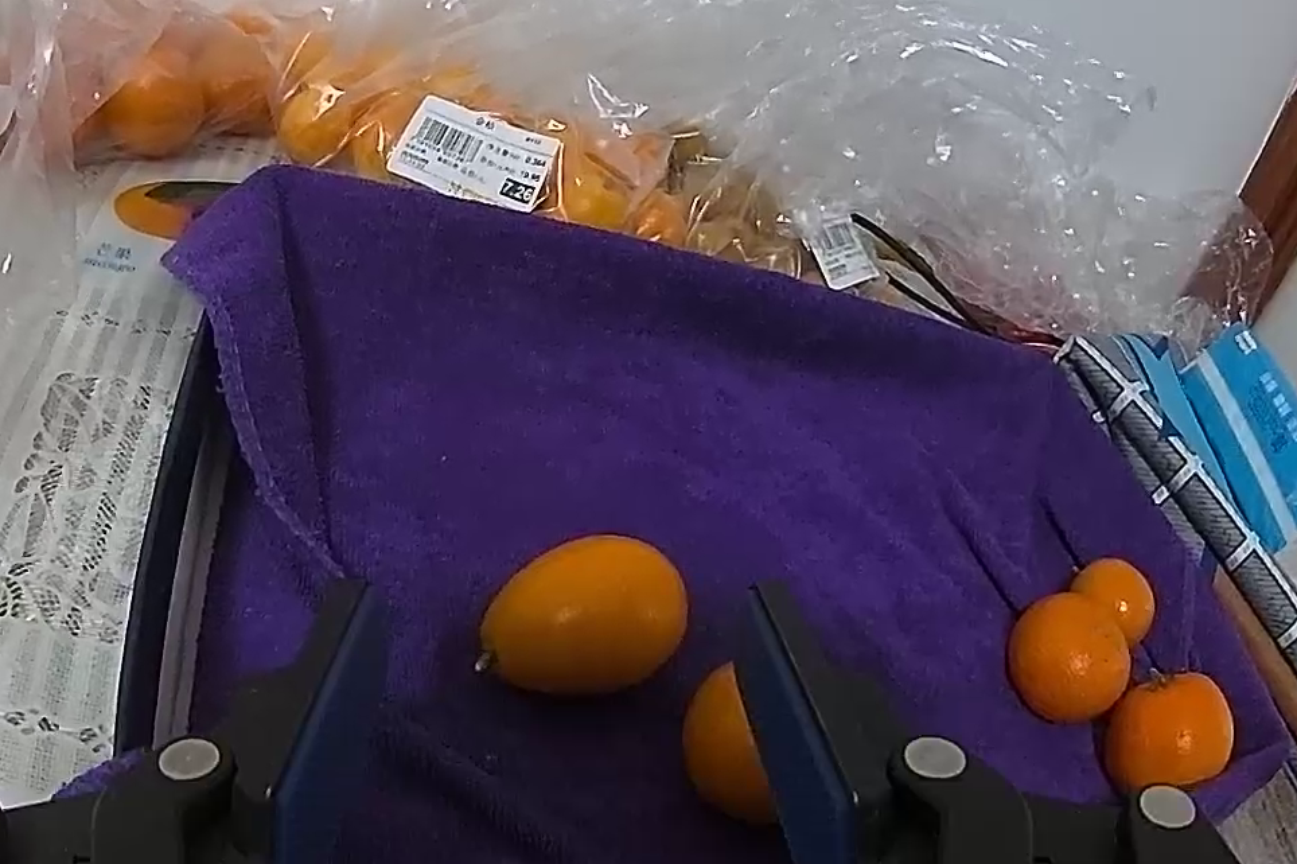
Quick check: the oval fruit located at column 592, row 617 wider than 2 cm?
yes
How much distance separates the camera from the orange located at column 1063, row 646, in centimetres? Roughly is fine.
~19 cm
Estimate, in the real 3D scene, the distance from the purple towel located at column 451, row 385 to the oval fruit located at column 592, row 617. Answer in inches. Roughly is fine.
~4 in
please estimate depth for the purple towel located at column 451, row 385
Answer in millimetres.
~227 mm
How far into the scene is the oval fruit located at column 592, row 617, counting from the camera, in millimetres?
~153 mm
